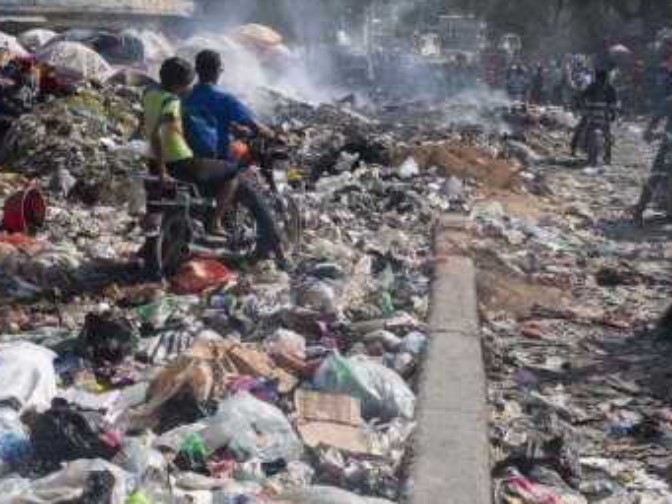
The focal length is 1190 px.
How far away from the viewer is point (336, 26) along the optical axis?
56.4m

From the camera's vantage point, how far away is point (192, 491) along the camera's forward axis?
4615 millimetres

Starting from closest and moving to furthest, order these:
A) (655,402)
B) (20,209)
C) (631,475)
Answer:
(631,475) → (655,402) → (20,209)

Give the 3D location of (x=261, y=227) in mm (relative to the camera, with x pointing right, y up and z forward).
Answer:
(-574, 188, 9098)

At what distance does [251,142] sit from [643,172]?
11.0 metres

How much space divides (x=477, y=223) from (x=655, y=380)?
554 centimetres

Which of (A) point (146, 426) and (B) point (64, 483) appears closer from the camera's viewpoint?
(B) point (64, 483)

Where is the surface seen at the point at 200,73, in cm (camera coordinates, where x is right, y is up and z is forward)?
(-101, 132, 882)

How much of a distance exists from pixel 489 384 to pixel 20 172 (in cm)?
923

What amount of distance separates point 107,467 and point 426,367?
92.4 inches

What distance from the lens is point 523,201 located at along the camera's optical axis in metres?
14.9

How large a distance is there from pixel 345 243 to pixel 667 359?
3853 mm

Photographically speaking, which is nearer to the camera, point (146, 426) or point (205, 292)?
point (146, 426)

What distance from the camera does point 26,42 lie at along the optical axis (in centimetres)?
2729

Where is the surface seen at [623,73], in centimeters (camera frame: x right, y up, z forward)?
(1032, 640, 4274)

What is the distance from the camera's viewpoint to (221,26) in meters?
48.7

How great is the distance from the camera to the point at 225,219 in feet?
30.9

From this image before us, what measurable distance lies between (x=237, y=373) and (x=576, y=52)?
186 feet

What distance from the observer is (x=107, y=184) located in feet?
44.0

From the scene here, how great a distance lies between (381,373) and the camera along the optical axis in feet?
19.5

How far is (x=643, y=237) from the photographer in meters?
12.4

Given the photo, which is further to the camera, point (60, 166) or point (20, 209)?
point (60, 166)

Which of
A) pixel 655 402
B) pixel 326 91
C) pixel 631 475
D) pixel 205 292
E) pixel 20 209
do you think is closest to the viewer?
pixel 631 475
